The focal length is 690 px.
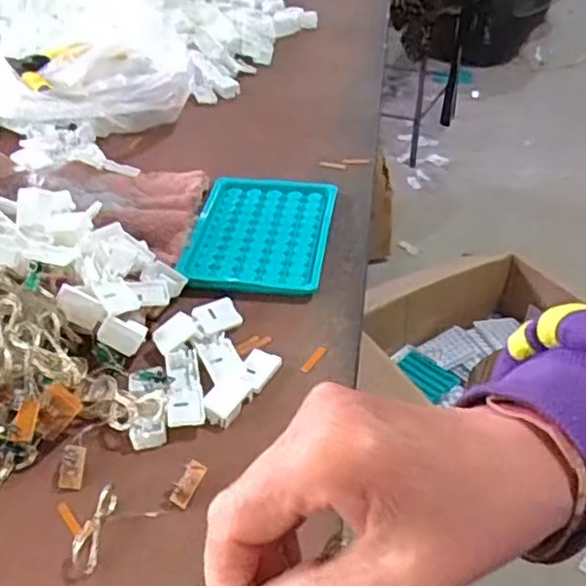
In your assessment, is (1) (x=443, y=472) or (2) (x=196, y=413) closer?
(1) (x=443, y=472)

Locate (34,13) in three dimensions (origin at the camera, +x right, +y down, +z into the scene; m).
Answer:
(-0.302, -0.326, 0.807)

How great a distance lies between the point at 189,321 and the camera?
0.410 m

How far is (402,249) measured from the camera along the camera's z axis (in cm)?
169.9

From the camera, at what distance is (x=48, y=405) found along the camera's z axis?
35.8 cm

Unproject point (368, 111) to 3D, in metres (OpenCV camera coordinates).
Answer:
(0.068, -0.164, 0.628)

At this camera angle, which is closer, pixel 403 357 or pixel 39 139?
pixel 39 139

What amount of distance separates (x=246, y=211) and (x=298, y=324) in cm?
12.6

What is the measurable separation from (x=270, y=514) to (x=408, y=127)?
1917 mm

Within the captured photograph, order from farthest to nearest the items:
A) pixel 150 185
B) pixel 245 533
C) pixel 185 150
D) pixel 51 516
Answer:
pixel 185 150 > pixel 150 185 > pixel 51 516 > pixel 245 533

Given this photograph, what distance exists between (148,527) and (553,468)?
190mm

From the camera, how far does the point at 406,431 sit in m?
0.210

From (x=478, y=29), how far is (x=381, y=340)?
3.061ft

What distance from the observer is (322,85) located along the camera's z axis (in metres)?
0.709

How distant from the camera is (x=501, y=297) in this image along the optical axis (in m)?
1.413

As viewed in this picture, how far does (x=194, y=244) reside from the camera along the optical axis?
18.74 inches

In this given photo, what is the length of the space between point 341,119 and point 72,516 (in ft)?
1.396

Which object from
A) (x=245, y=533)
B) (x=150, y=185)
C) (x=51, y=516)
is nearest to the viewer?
(x=245, y=533)

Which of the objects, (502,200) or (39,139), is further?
(502,200)

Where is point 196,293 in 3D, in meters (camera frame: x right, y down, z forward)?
(-0.063, 0.000, 0.450)

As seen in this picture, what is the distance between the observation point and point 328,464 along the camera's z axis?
0.645 feet

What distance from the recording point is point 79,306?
0.394 meters

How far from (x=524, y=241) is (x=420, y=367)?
652 mm
